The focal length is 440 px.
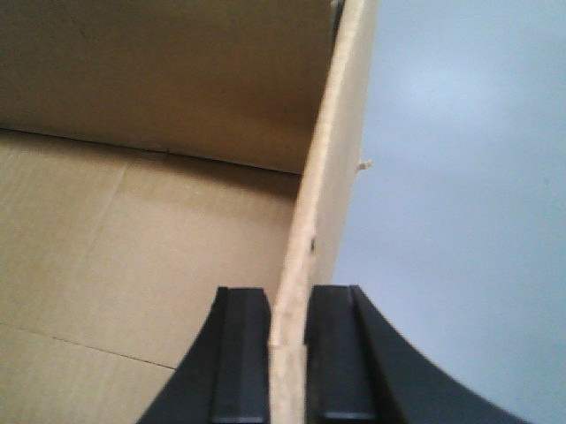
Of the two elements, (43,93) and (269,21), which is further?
(43,93)

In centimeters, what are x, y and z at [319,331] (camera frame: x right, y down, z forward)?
(0.8, 2.8, 9.1)

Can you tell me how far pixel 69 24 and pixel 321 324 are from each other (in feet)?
0.710

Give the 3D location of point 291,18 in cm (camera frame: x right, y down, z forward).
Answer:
(0.4, -7.2, 17.6)

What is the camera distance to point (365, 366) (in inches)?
3.26

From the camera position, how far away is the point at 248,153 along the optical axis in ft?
1.003

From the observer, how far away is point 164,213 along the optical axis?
0.317 meters

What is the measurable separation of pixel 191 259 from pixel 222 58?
0.141 metres

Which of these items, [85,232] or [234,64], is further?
[85,232]

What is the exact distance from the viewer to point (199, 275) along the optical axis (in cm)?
29.5

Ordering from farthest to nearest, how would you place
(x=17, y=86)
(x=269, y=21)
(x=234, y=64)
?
1. (x=17, y=86)
2. (x=234, y=64)
3. (x=269, y=21)

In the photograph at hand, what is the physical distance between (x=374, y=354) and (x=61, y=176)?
12.60 inches

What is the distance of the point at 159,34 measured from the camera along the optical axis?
0.718 feet

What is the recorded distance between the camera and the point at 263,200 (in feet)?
1.037

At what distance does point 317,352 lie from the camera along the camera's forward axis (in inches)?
3.37

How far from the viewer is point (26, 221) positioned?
0.324 m

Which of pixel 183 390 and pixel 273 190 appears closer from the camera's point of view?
pixel 183 390

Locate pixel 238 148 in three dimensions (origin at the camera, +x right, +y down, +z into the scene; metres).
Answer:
(-0.031, -0.034, 0.303)

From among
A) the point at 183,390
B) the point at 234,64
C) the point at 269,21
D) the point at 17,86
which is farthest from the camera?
the point at 17,86

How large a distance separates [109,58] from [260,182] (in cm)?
12.8

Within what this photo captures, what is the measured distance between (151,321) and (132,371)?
1.21 inches

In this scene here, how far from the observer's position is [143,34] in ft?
0.728

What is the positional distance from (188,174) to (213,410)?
0.885 ft
